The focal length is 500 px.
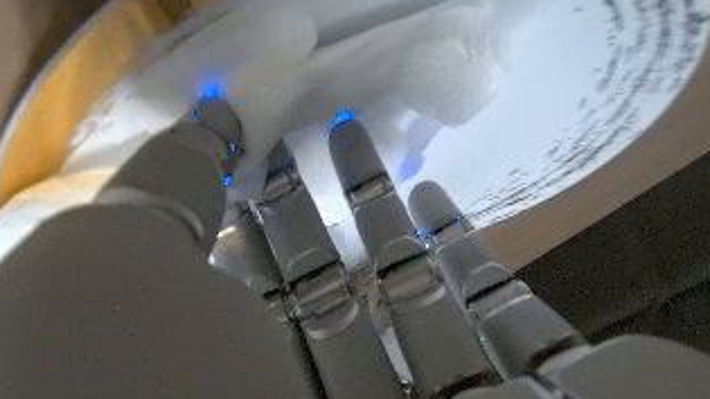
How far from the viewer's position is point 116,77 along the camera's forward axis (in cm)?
11.5

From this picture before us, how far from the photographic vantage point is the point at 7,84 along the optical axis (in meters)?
0.111

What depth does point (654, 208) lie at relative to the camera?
17.28 inches

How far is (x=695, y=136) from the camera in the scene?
1.115 feet

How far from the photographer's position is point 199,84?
0.120 meters

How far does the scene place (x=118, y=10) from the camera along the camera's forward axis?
0.107 m

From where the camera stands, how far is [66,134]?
12.0 centimetres
